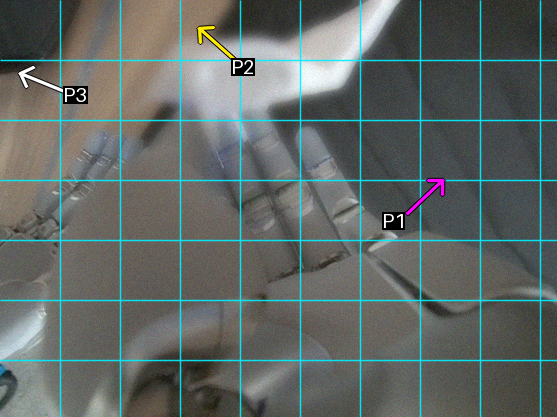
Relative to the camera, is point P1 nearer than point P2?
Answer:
Nope
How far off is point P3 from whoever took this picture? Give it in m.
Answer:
0.229
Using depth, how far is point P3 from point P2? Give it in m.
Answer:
0.297
